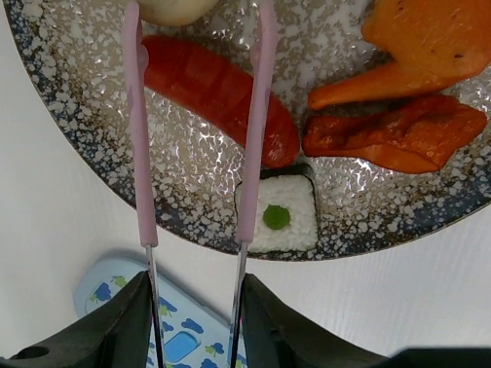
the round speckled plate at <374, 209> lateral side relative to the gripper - Right
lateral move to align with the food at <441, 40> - Right 9 centimetres
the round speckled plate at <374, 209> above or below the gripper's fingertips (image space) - Above
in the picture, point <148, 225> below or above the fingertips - Above
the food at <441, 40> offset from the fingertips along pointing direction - 6 centimetres
